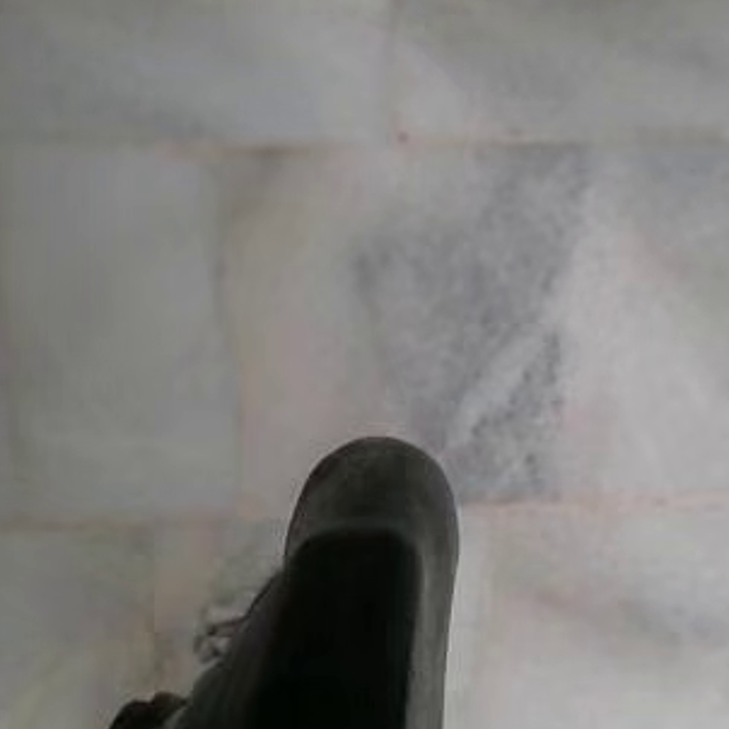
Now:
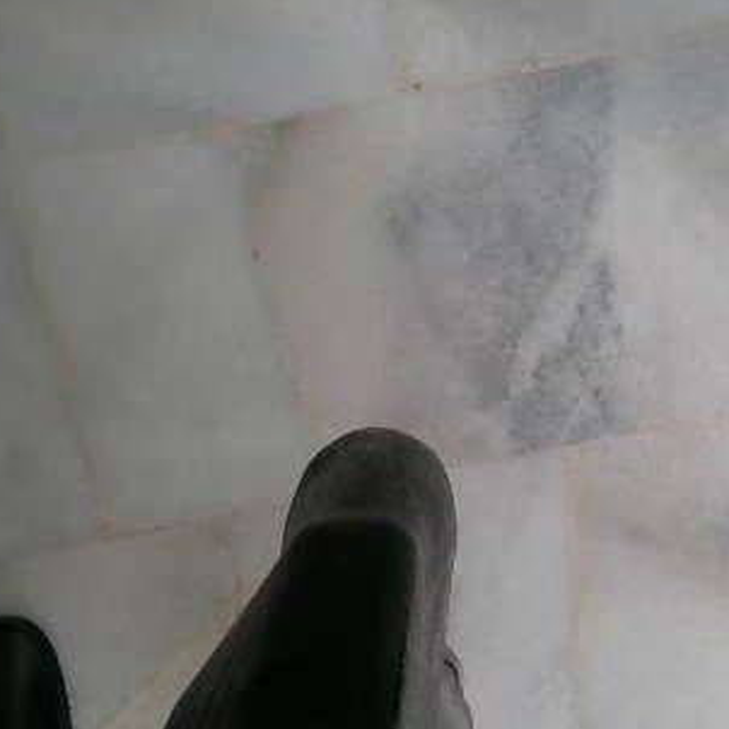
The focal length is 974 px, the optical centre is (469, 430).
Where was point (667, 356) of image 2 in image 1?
[601, 433]
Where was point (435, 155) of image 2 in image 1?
[410, 207]
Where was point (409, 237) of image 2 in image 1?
[373, 281]
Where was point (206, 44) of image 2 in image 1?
[204, 62]
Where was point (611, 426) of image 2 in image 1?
[539, 492]
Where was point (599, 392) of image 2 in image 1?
[532, 458]
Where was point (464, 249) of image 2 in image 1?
[424, 301]
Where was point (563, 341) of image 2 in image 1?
[505, 404]
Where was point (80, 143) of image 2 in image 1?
[64, 135]
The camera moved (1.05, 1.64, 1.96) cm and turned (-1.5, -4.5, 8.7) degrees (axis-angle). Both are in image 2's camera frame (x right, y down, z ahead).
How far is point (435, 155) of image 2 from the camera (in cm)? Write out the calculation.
In image 1: (410, 207)
Lens distortion: small
With the camera's turn undone = (410, 207) rotated by (1.5, 4.5, -8.7) degrees = (451, 187)
Disparity in y = 187 − 155 = 32 px
Pixels from centre = 187 − 430 = -243 px
Depth = (focal length × move down − pixels from centre × move ahead) / disparity = (974 × 1.64 − (-243) × 1.96) / 32 = (1597.36 − (-476.28)) / 32 = 2073.64 / 32 = 64.8 cm
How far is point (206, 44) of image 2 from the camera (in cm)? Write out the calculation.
In image 1: (204, 62)
Lens distortion: small
With the camera's turn undone = (204, 62) rotated by (1.5, 4.5, -8.7) degrees = (229, 79)
Disparity in y = 79 − 44 = 35 px
Pixels from centre = 79 − 430 = -351 px
Depth = (focal length × move down − pixels from centre × move ahead) / disparity = (974 × 1.64 − (-351) × 1.96) / 35 = (1597.36 − (-687.96)) / 35 = 2285.32 / 35 = 65.3 cm
